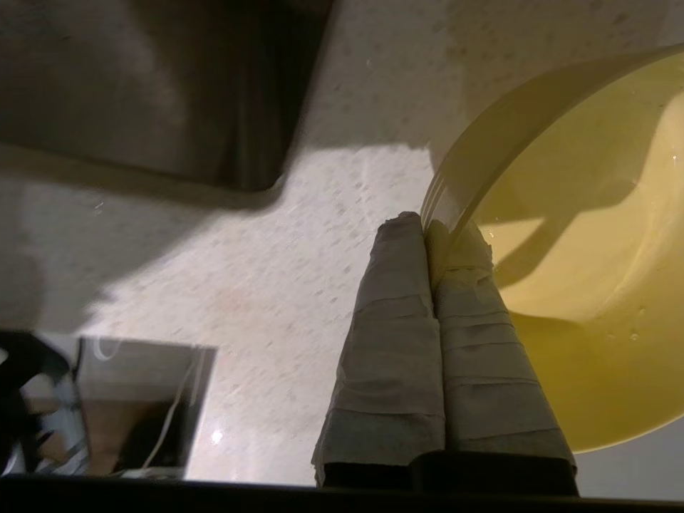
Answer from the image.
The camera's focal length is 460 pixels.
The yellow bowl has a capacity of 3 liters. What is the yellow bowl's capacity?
3 liters
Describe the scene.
A gripper with two tape-wrapped fingers is at the rim of a round, open container on a pale, speckled counter. Part of a metal sink is at the top left, and a cable hangs in a darker area at the lower left. Strong light casts shadows across the surface.
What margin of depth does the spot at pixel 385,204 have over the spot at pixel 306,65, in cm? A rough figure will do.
4 cm
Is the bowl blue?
No, it's yellow.
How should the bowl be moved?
Grip its rim firmly and keep it level so anything inside doesn't spill.
